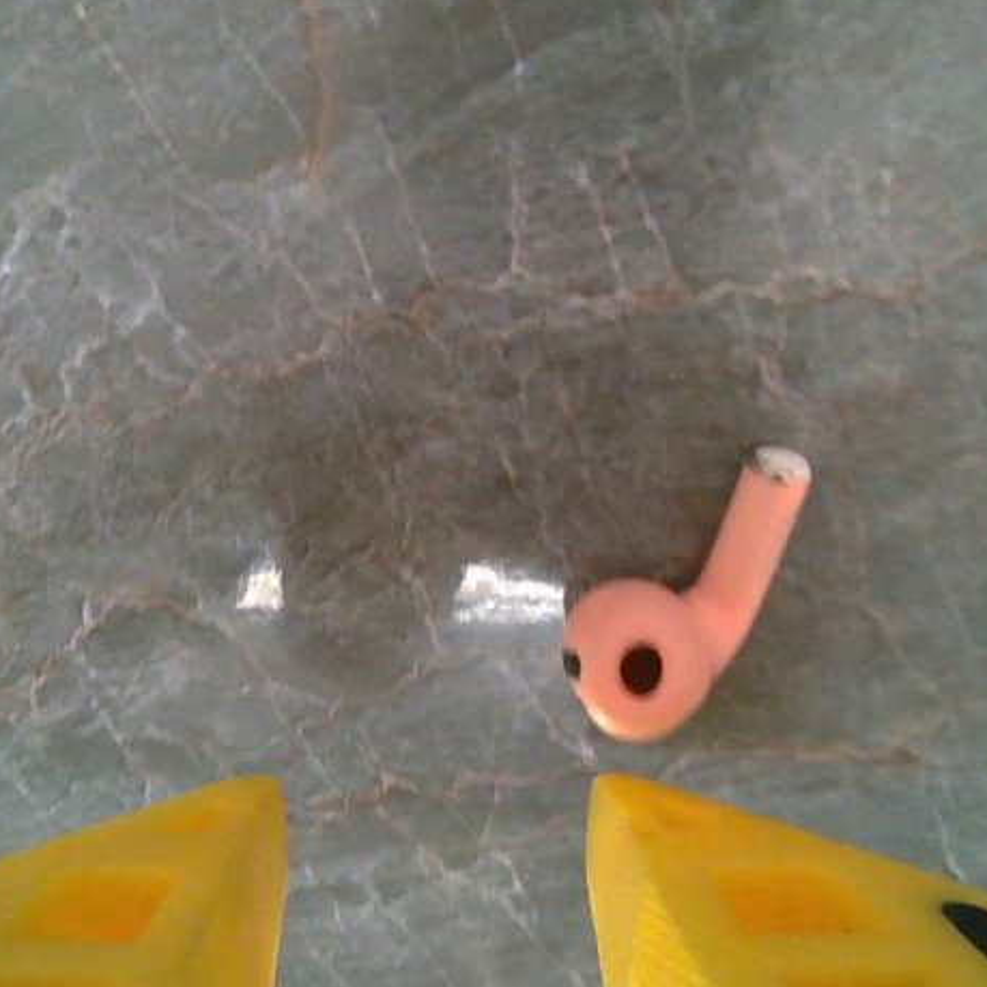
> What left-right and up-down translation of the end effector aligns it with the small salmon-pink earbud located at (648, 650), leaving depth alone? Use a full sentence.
In the wrist camera view, aligning the jaws with the small salmon-pink earbud takes a move of 2.2 cm right and 1.9 cm up.
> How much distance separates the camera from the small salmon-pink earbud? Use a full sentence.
The small salmon-pink earbud appears at a camera distance of 8.9 cm.
